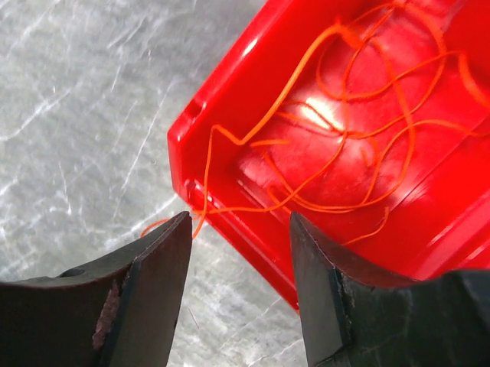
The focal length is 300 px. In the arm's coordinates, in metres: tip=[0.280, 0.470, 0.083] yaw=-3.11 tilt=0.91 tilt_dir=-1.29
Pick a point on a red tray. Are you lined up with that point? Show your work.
Red tray: at (436, 231)
Going straight down, the gripper lands at: (262, 211)
Gap right in the picture: about 0.102 m
Gap up in the picture: about -0.010 m
Picture right, in the arm's axes = (cos(yaw), sin(yaw)) = (cos(-3.11), sin(-3.11)) = (-1.000, -0.032)
Picture up, in the arm's axes = (-sin(yaw), cos(yaw)) = (0.032, -1.000)
Move = gap right * picture right + gap up * picture up = 0.102 * (-1.000, -0.032) + (-0.010) * (0.032, -1.000) = (-0.102, 0.007) m
Goal = tip + move = (0.280, 0.470) + (-0.102, 0.007) = (0.178, 0.477) m
Distance to move = sqrt((-0.102)^2 + 0.007^2) = 0.102 m
Lined up (within 0.02 m)? 0.102 >= 0.02, so no
